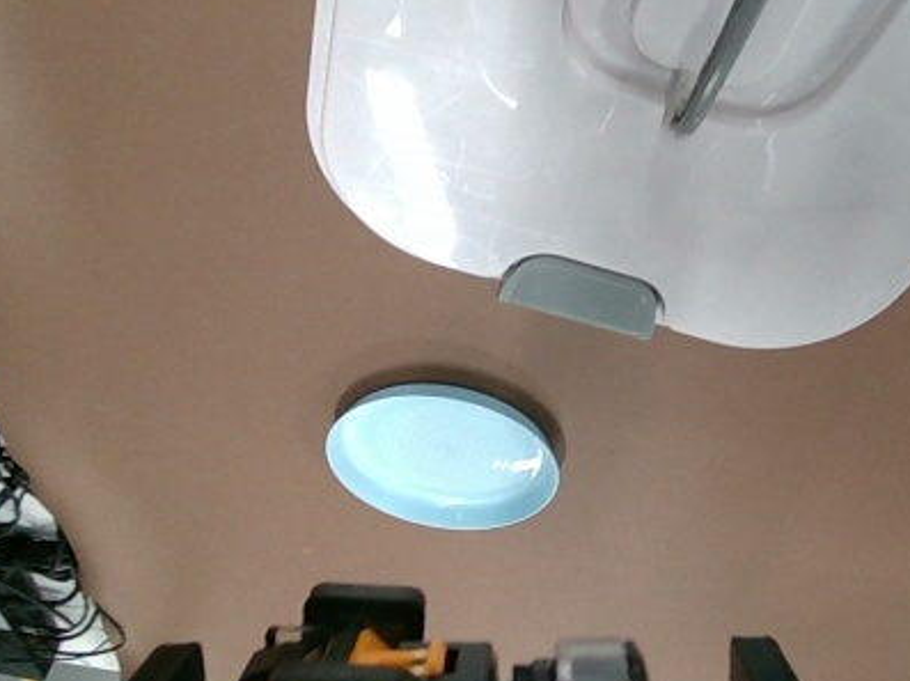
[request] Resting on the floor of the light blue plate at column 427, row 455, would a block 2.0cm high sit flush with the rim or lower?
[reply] No.
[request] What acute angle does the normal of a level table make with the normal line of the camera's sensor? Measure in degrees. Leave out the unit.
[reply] 49
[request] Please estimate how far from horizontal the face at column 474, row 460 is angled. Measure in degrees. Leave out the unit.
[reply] 2
